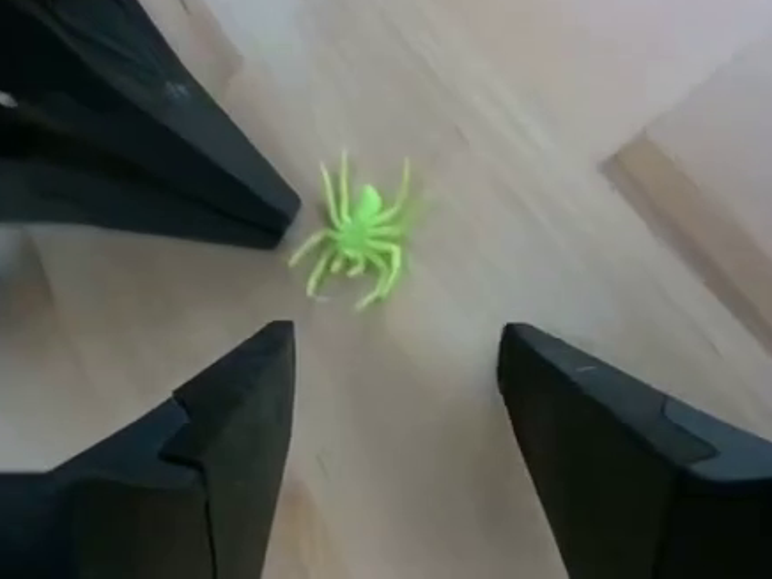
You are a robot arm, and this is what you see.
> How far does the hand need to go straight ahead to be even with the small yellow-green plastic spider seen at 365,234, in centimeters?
Around 2.5 cm
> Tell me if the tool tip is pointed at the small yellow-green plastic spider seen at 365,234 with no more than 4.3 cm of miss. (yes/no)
Yes
